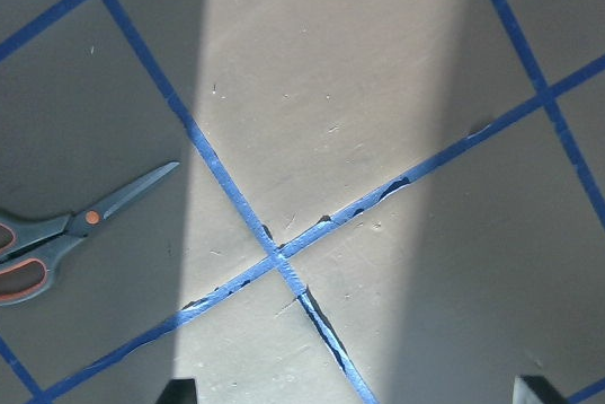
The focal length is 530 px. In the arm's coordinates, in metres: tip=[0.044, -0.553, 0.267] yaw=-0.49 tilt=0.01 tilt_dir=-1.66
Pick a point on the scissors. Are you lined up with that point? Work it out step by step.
Scissors: at (27, 249)
Spot straight below the gripper: (338, 232)
Error right in the image: about -0.245 m
Error up in the image: about -0.008 m
Image right, in the arm's axes = (cos(yaw), sin(yaw)) = (cos(-0.49), sin(-0.49)) = (0.882, -0.471)
Image up, in the arm's axes = (-sin(yaw), cos(yaw)) = (0.471, 0.882)
Move = error right * image right + error up * image up = -0.245 * (0.882, -0.471) + (-0.008) * (0.471, 0.882) = (-0.220, 0.108) m
Target = tip + move = (0.044, -0.553) + (-0.220, 0.108) = (-0.176, -0.445) m
Distance to move = sqrt((-0.220)^2 + 0.108^2) = 0.245 m
Lined up (within 0.02 m)? 0.245 >= 0.02, so no
